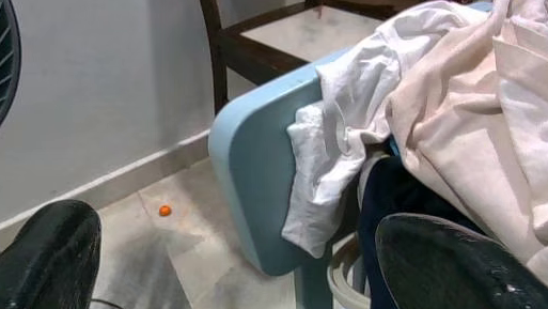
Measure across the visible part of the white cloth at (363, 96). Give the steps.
Actual span: about 20.5 cm
Edge pixels: (289, 204), (429, 2)
Span in pixels = sqrt((429 - 289)^2 + (204 - 2)^2) = 246 px
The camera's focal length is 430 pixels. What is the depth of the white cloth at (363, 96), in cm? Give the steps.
Distance = focal length * actual span / span in pixels = 430 * 20.5 / 246 = 35.8 cm
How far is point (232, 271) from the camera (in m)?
1.050
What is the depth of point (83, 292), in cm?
8.8
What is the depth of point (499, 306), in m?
0.062
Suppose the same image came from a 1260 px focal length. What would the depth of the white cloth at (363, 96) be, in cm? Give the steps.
Distance = focal length * actual span / span in pixels = 1260 * 20.5 / 246 = 105.0 cm
